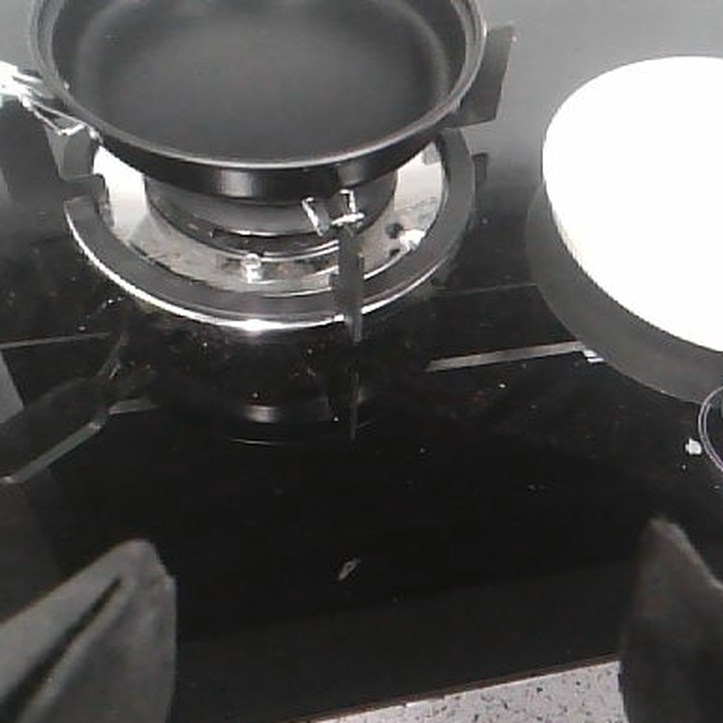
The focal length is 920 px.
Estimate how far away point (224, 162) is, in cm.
29.8
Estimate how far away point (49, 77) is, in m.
0.308
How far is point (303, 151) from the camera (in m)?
0.327
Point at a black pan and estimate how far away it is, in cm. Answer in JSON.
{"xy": [235, 98], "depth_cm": 34.3}
